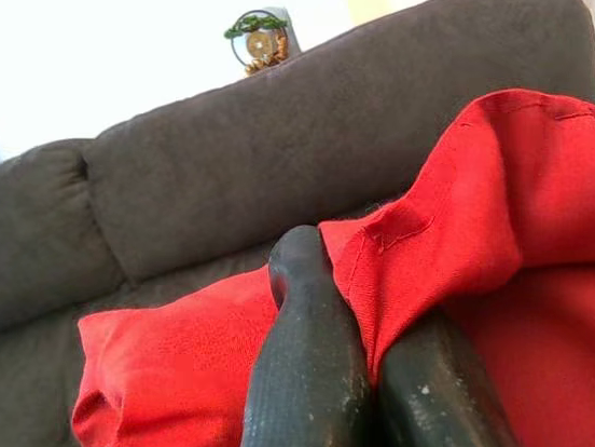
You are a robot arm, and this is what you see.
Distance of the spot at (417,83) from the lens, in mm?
approximately 495 mm
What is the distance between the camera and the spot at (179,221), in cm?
approximately 54.7 cm
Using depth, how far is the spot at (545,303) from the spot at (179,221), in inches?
approximately 19.8 in
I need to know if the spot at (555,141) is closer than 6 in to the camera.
yes
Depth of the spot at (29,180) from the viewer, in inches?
approximately 22.5 in
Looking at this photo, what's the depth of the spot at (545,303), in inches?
approximately 3.2 in
